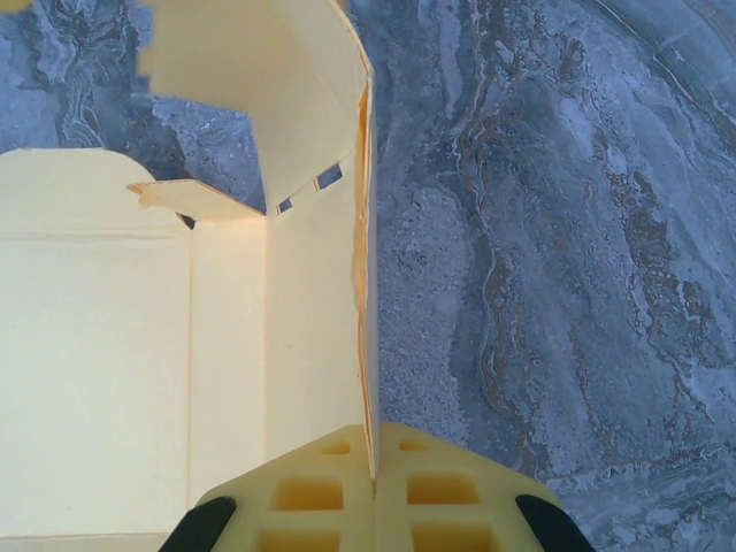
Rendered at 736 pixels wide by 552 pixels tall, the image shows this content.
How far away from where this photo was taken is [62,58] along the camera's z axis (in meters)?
0.24

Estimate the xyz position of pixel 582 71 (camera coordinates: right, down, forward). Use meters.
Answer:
(0.131, -0.126, 0.274)

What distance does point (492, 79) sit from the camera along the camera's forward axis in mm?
267

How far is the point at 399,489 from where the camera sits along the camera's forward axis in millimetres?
66

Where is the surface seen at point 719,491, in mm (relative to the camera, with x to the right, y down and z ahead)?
(184, 113, 234)

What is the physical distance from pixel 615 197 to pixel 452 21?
144 mm

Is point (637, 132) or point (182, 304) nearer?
point (182, 304)

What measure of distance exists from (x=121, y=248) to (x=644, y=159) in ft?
0.95

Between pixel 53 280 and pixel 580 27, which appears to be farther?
pixel 580 27

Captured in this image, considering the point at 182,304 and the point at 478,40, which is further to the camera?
the point at 478,40

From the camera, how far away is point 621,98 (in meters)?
0.27

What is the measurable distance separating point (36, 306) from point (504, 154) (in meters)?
0.25

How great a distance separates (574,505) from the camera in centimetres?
22.6

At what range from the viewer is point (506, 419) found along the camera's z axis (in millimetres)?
231

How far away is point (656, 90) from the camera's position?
27.6 cm

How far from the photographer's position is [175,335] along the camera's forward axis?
7.91 inches

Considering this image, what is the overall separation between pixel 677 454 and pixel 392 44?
0.913ft

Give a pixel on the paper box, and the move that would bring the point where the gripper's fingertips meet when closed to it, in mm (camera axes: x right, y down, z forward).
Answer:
(115,380), offset (-113, 10, 103)
